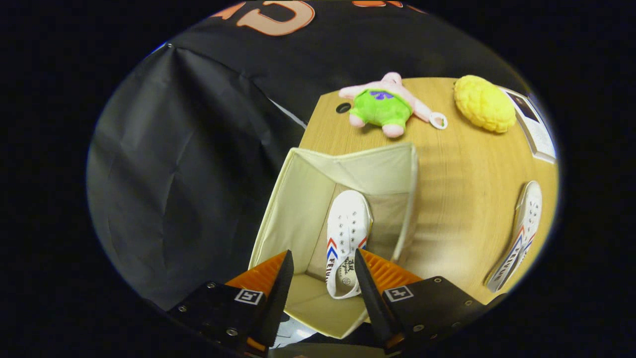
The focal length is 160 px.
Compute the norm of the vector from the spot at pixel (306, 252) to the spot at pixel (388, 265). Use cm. 22.8 centimetres
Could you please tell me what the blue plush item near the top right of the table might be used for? The plush-looking item near the top right of the table is actually yellow, not blue, and I can't tell its use from the photo.
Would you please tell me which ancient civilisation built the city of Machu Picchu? Machu Picchu was built by the Inca civilisation, in the 15th century.
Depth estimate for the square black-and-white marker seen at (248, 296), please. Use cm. 5.7 centimetres
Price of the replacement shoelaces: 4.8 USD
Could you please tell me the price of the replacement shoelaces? 4.8 USD
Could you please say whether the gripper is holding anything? The gripper does not appear to be holding anything, as its jaws are open above the bin.
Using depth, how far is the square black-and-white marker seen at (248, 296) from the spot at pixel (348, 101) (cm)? 50.3 centimetres
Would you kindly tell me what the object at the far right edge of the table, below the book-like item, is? It is a white sneaker with red and blue stripes.
